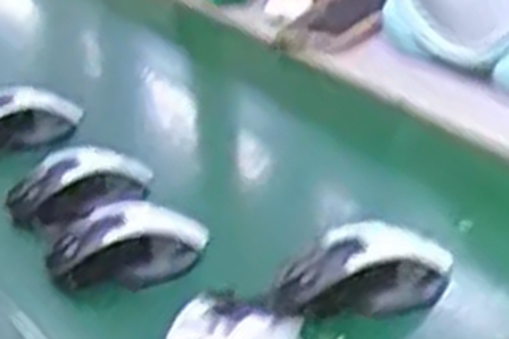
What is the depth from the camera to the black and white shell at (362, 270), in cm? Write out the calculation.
Edge pixels: (279, 277), (452, 271)
Real size parallel to the image plane ≈ 11.6 cm
Size in pixels = sqrt((452 - 279)^2 + (277 - 271)^2) = 173 px
Focal length ≈ 1240 px
Depth = focal length * real size / size in pixels = 1240 * 11.6 / 173 = 83.1 cm
